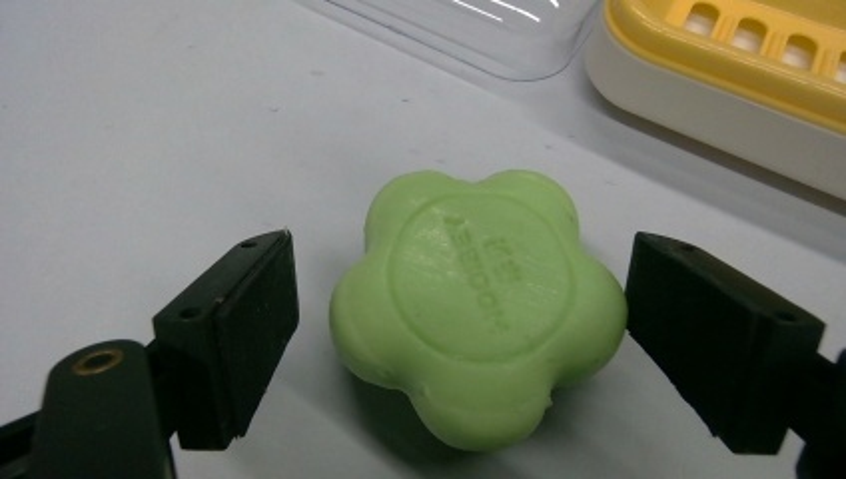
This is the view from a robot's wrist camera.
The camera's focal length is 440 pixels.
Q1. what is distance of the green soap at (477, 314) to the camera
I need it in centimetres.
A1. About 8.7 cm.

Q2. Looking at the green soap at (477, 314), how wide is it in centimetres?
A2. 5.8 cm or so.

